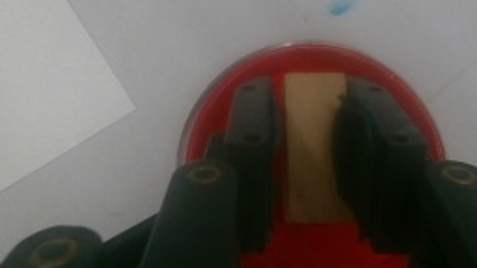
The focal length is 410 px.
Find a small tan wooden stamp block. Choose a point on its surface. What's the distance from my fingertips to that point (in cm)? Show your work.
Where the fingertips would meet: at (307, 123), depth ≈ 11.2 cm
Small tan wooden stamp block: at (313, 147), depth ≈ 9.4 cm
Ahead = object depth − fingertip depth = 9.4 − 11.2 = -1.8 cm
Right of the fingertips ≈ 0.0 cm
Down from the fingertips ≈ 0.5 cm
Distance = √(ahead² + right² + down²) = √((-1.8)² + 0.0² + 0.5²) = 1.9 cm
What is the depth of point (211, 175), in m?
0.070
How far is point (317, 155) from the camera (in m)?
0.094
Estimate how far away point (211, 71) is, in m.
0.136
